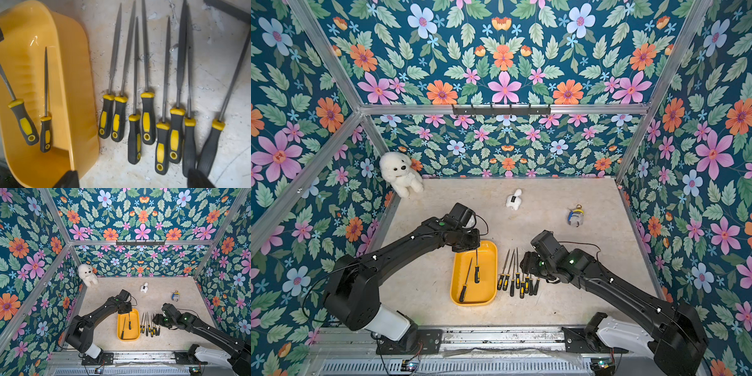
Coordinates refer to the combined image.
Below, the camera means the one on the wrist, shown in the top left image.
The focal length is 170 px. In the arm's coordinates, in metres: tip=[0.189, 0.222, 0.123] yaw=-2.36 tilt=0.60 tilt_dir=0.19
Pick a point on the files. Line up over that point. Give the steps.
Files: pixel (147, 118)
Spot straight below the gripper: (179, 120)
Offset right in the image ~ -0.037 m
Offset up in the image ~ -0.004 m
Image right, in the arm's axes = (cos(yaw), sin(yaw)) = (cos(-2.36), sin(-2.36)) = (-0.710, -0.704)
Image up, in the arm's axes = (-sin(yaw), cos(yaw)) = (0.704, -0.710)
Move = offset right * image right + offset up * image up = -0.037 * (-0.710, -0.704) + (-0.004) * (0.704, -0.710) = (0.023, 0.029) m
New position = tip + move = (0.189, 0.222) + (0.023, 0.029) = (0.212, 0.251) m
Distance to move = sqrt(0.023**2 + 0.029**2) = 0.037 m
Lined up before moving (within 0.02 m)? 0.037 >= 0.02, so no
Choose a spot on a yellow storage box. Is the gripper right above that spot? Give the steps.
Yellow storage box: pixel (77, 66)
Spot straight below the gripper: (179, 120)
Offset right in the image ~ -0.125 m
Offset up in the image ~ 0.055 m
Image right, in the arm's axes = (cos(yaw), sin(yaw)) = (cos(-2.36), sin(-2.36)) = (-0.710, -0.704)
Image up, in the arm's axes = (-sin(yaw), cos(yaw)) = (0.704, -0.710)
Move = offset right * image right + offset up * image up = -0.125 * (-0.710, -0.704) + 0.055 * (0.704, -0.710) = (0.127, 0.049) m
New position = tip + move = (0.189, 0.222) + (0.127, 0.049) = (0.316, 0.271) m
Distance to move = sqrt(0.127**2 + 0.049**2) = 0.136 m
Lined up (within 0.02 m)? 0.136 >= 0.02, so no
